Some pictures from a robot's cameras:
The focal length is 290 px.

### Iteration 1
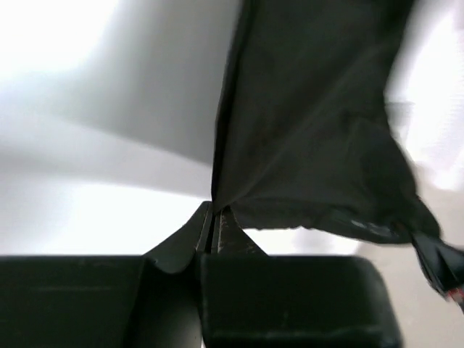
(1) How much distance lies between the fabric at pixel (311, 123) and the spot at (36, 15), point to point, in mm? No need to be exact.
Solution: 347 millimeters.
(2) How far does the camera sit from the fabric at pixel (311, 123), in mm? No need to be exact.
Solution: 425 millimeters.
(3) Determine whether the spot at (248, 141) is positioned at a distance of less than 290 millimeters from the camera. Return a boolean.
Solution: False

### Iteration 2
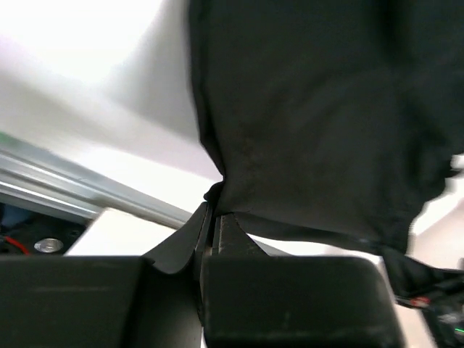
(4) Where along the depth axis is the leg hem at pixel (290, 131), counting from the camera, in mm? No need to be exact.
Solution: 279 millimeters.
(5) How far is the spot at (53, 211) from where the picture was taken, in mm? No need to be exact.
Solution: 260 millimeters.
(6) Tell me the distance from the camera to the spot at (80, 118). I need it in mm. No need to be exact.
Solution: 217 millimeters.
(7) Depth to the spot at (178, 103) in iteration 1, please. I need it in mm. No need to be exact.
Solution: 316 millimeters.

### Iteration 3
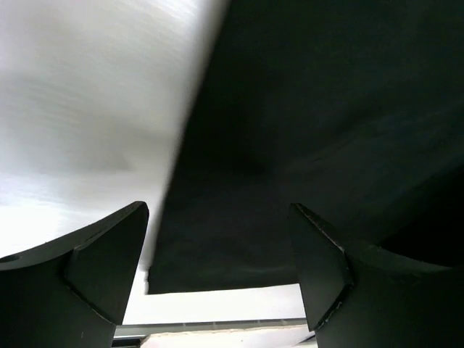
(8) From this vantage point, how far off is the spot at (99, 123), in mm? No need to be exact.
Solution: 141 millimeters.
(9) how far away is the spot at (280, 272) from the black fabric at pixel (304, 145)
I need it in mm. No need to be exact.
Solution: 197 millimeters.
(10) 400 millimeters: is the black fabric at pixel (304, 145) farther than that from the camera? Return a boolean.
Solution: False
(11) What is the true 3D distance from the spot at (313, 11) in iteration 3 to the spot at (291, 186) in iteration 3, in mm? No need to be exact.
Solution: 118 millimeters.
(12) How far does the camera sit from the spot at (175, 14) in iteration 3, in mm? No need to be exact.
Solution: 112 millimeters.
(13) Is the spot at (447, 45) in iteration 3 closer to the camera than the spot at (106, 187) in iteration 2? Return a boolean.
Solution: True
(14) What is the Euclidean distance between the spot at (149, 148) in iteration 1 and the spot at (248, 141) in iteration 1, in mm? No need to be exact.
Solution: 128 millimeters.
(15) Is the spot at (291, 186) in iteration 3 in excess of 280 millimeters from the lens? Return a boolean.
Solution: False
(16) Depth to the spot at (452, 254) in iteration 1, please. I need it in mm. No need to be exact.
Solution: 403 millimeters.
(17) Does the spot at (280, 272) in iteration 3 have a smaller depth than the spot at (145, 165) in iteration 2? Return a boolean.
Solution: False
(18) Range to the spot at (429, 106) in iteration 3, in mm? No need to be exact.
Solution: 180 millimeters.
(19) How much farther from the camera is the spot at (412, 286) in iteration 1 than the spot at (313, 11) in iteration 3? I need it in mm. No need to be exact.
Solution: 641 millimeters.
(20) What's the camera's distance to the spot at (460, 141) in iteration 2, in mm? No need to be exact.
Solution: 351 millimeters.
